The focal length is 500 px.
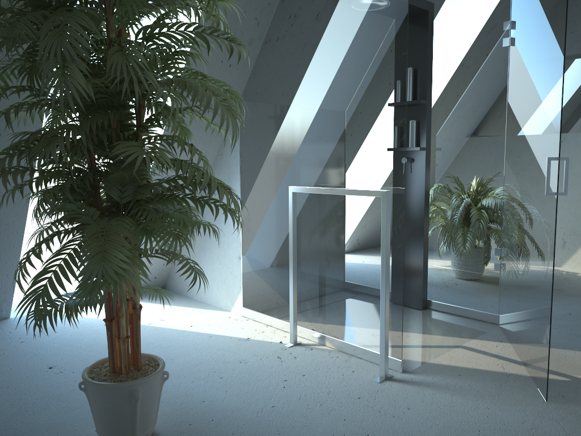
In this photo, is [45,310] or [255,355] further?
[255,355]

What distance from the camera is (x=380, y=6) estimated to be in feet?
7.50

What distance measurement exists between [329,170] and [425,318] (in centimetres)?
125

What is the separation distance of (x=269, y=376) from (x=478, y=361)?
1.04m

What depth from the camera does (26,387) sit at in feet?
7.35

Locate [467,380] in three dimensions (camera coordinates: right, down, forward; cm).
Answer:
(80, 73, 228)

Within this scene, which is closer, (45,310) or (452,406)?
(45,310)

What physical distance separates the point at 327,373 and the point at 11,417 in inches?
52.3

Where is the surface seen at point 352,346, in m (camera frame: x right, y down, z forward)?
(0.32, 0.66, 2.57)

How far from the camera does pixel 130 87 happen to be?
1459 mm

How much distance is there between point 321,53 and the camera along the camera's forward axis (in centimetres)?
257

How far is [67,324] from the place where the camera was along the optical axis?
122 inches

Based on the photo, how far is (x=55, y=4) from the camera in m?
1.57

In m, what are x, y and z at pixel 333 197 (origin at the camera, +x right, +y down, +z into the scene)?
(0.22, -0.10, 2.59)

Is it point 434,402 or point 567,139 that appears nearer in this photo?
point 434,402

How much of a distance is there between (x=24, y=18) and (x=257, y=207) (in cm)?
179

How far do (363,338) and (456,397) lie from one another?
0.54 meters

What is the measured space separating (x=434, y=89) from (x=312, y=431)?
2.27 m

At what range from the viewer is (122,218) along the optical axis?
150cm

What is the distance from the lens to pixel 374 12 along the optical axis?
7.58ft

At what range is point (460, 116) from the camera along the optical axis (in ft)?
10.2

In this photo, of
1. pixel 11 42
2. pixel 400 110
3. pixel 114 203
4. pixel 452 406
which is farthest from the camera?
pixel 400 110

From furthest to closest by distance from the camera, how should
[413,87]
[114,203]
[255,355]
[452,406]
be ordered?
[413,87], [255,355], [452,406], [114,203]
